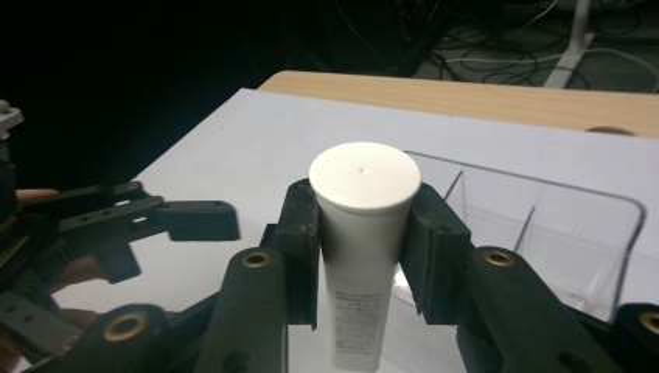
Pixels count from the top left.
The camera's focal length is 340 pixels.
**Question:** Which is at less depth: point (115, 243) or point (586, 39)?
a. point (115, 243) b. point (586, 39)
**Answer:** a

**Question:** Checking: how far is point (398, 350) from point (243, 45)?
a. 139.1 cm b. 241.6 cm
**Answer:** a

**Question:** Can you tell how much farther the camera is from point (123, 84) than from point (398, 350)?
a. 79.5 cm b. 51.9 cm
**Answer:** a

